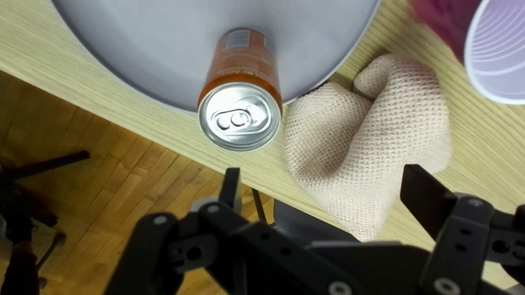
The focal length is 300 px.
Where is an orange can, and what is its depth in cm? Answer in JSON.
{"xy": [239, 97], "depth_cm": 18.7}
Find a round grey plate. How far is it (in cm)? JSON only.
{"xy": [152, 38], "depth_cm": 26.2}
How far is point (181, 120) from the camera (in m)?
0.319
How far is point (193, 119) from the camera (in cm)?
31.8
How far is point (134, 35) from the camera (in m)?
0.260
